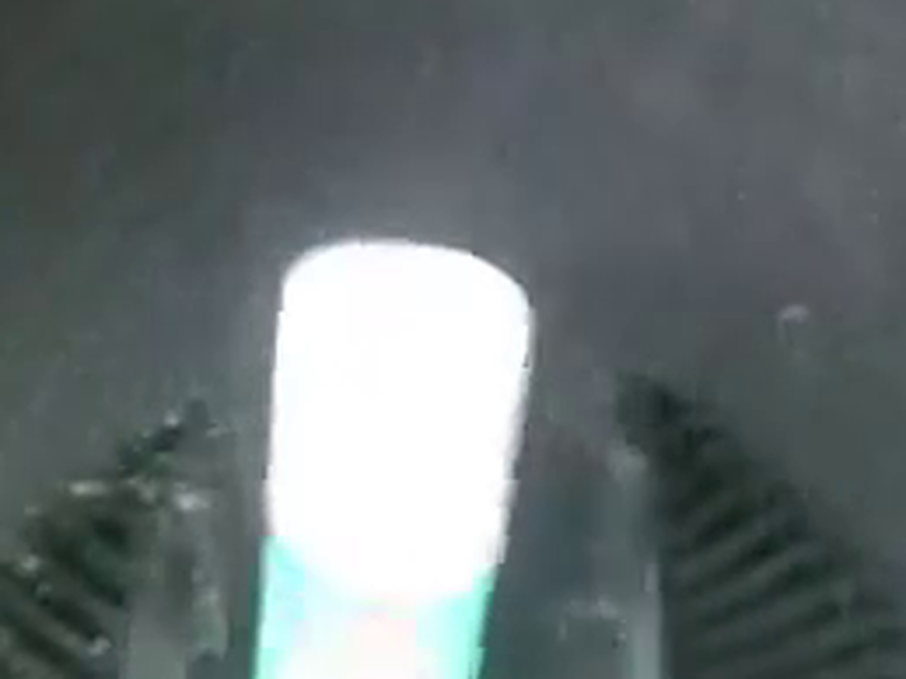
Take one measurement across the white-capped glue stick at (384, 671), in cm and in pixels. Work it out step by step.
True span ≈ 1.9 cm
Edge pixels: (255, 661), (475, 678)
Span in pixels = sqrt((475 - 255)^2 + (678 - 661)^2) = 221 px
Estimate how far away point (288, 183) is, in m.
0.137
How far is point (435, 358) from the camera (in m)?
0.123
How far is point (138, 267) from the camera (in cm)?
14.0
